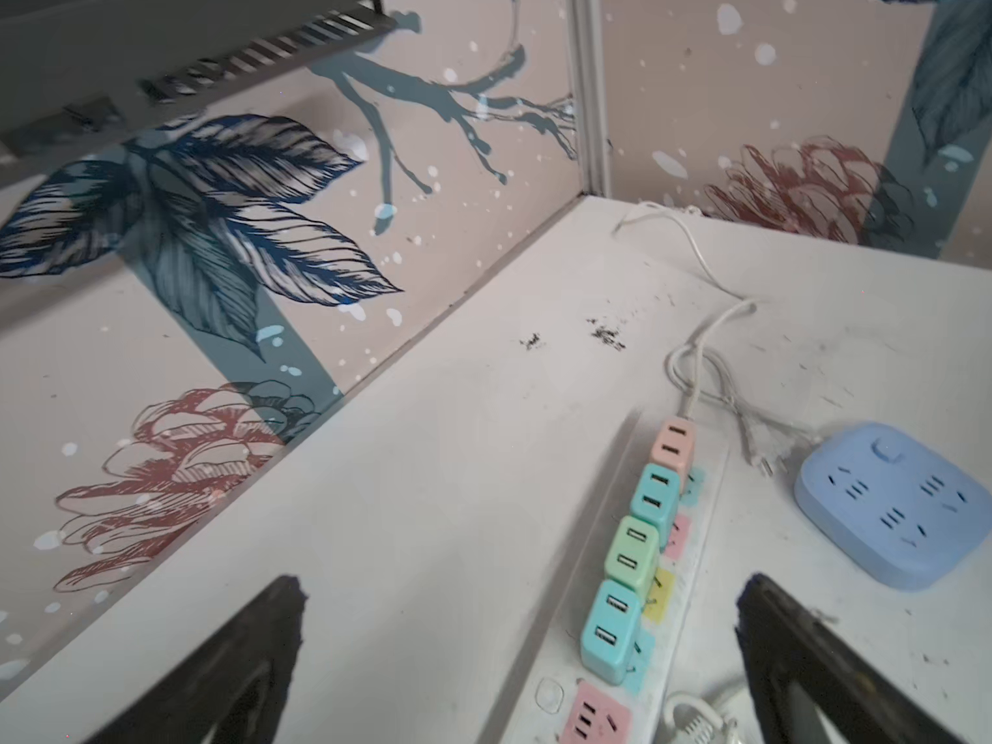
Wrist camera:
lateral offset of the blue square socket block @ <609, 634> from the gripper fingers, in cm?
5.5 to the right
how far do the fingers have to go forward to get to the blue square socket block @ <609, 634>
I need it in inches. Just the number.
3.7
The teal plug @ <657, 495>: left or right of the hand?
right
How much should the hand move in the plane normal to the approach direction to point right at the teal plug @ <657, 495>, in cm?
10.0 to the right, 13.6 down
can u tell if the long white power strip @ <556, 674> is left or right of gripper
right
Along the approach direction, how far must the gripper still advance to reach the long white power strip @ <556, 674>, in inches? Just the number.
4.0
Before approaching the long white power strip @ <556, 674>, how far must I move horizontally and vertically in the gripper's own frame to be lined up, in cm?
2.7 to the right, 21.7 down
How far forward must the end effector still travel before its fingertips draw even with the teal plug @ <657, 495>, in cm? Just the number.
16.5
